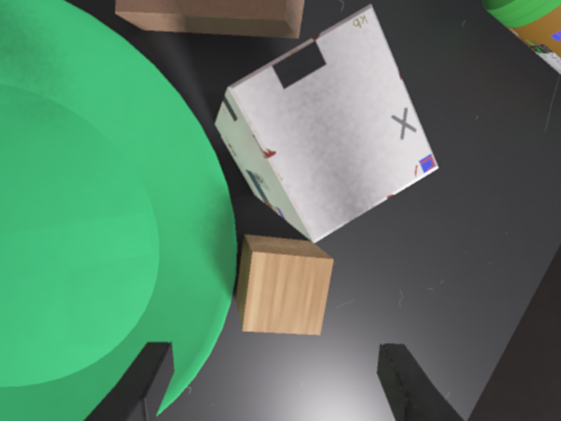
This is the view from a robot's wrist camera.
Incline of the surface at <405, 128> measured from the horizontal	0°
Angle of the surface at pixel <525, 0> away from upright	13°
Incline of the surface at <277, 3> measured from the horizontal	29°
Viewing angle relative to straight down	14°
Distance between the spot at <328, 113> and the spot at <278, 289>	10 cm
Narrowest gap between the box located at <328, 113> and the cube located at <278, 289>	2 cm
